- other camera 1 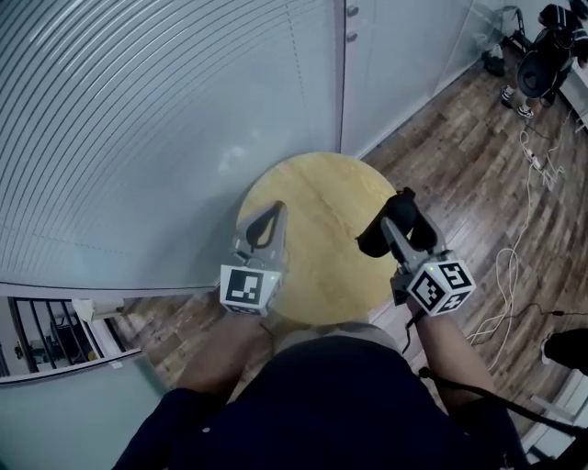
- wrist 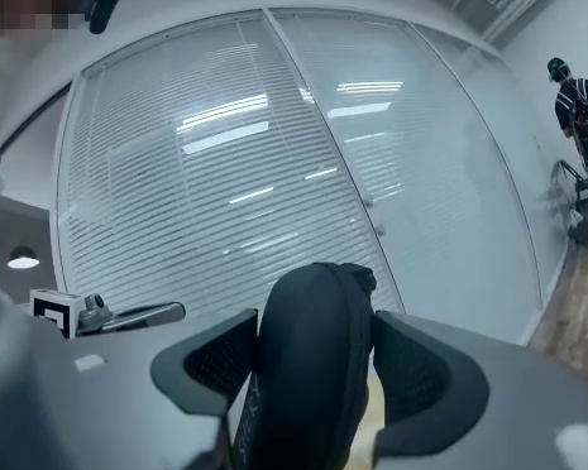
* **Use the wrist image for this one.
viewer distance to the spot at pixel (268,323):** 11.0 centimetres
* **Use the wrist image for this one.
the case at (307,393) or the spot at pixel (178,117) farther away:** the spot at pixel (178,117)
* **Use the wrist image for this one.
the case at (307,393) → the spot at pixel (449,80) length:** 160.5 centimetres
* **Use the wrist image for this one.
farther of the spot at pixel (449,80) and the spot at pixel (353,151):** the spot at pixel (449,80)
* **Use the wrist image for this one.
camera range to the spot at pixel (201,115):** 57.5 centimetres
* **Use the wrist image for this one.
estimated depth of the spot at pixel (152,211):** 53.2 centimetres
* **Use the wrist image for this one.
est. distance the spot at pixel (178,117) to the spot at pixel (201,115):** 9.0 centimetres
